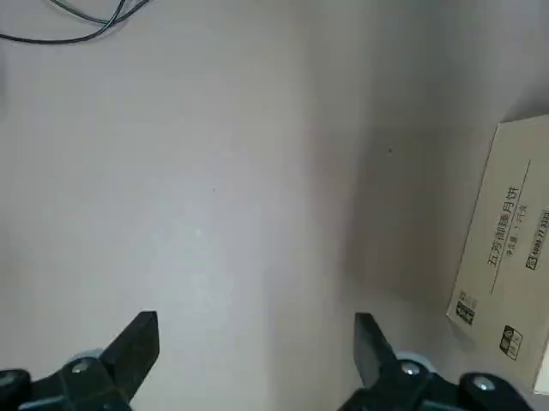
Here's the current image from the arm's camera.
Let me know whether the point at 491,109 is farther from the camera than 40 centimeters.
yes
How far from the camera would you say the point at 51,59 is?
52.8 centimeters
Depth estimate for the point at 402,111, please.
54.4 centimeters
